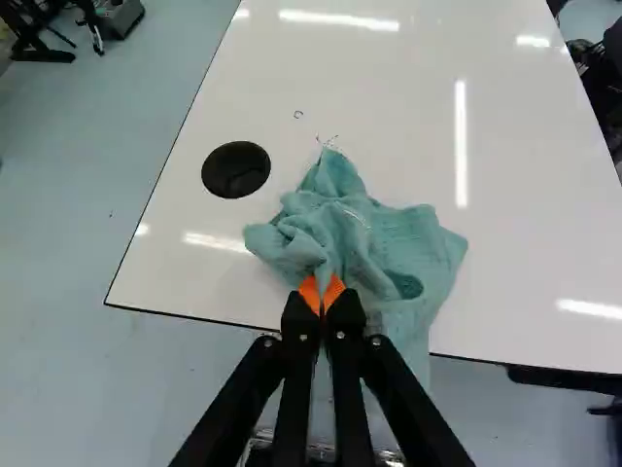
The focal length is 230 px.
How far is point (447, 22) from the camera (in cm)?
40.1
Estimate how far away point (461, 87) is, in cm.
34.8
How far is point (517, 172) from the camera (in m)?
0.296
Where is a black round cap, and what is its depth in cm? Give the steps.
Pixel: (235, 169)
Edge pixels: (201, 170), (270, 170)
Size in the image = 270 - 201 = 69 px
Physical size ≈ 8.9 cm
Distance = focal length × physical size / size in the image = 230 × 8.9 / 69 = 29.7 cm
